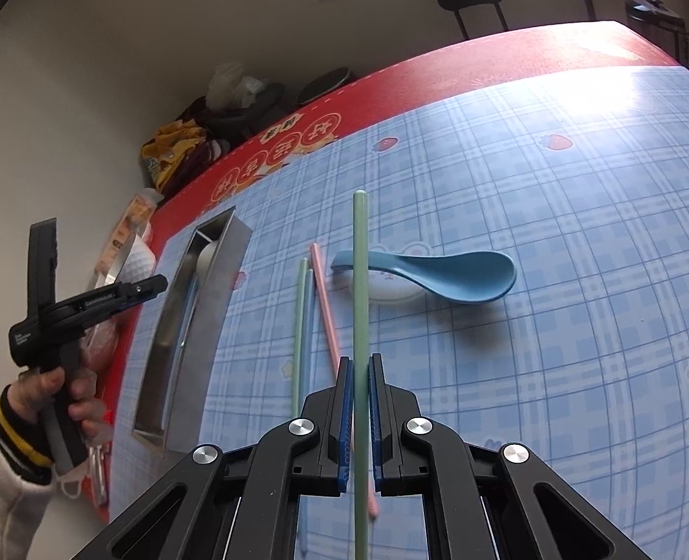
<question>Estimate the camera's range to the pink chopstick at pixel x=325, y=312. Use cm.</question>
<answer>23.1</answer>
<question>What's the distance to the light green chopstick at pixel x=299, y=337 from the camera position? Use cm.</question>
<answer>23.3</answer>
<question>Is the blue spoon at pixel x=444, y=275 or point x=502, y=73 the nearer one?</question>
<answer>blue spoon at pixel x=444, y=275</answer>
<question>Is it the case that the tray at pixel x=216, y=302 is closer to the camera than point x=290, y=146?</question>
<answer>yes</answer>
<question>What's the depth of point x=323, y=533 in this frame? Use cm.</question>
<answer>14.7</answer>
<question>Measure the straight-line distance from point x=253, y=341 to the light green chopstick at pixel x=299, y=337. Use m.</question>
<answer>0.061</answer>
